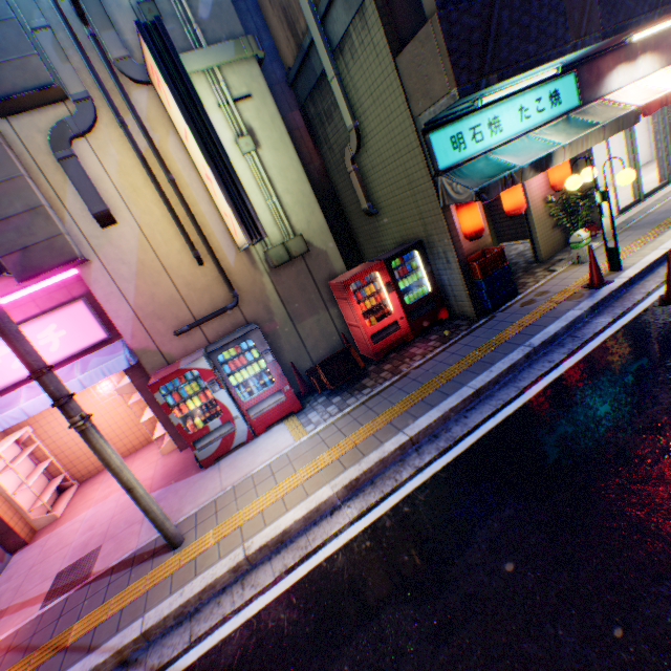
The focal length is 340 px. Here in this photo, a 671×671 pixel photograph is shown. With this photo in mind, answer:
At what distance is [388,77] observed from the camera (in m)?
6.47

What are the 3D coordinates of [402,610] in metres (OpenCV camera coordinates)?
(0.64, 2.65, 3.24)

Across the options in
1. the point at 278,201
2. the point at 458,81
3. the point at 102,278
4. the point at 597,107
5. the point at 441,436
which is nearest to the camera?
the point at 441,436

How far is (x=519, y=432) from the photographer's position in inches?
180

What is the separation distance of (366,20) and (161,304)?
671 cm

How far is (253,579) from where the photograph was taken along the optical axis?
4242 mm

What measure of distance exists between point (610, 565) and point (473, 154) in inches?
278

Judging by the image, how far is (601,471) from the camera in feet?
11.9

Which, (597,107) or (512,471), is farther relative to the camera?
(597,107)

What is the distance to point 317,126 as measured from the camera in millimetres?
9555

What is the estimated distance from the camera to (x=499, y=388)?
553 centimetres

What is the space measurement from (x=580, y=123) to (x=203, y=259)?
348 inches

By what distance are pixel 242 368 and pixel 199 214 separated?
3.37 m

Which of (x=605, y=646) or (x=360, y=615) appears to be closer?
(x=605, y=646)

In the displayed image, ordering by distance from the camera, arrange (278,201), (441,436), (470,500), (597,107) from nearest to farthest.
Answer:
(470,500) < (441,436) < (278,201) < (597,107)

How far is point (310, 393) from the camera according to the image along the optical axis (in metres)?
7.93

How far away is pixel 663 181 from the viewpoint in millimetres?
10523

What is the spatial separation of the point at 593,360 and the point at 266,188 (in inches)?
273

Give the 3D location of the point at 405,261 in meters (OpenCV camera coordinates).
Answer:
(1.67, -1.77, 8.05)

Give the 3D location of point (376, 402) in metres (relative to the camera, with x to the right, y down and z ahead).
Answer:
(0.79, 1.26, 6.37)

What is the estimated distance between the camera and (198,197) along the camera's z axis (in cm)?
689

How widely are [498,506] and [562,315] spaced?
4.27 metres

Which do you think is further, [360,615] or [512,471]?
[512,471]
